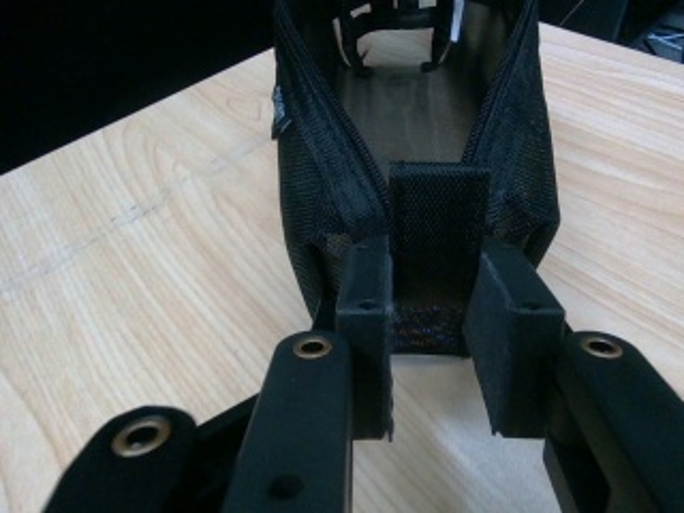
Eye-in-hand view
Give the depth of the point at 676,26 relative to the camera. The point at 676,26 sits about 135.2 centimetres away.
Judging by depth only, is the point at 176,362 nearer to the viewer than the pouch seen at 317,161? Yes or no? no
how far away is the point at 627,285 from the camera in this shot That's 16.0 centimetres.
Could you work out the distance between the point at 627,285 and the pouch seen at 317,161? Around 12.6 centimetres.
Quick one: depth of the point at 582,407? Looks like 6.1 centimetres.
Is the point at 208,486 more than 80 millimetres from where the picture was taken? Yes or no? no
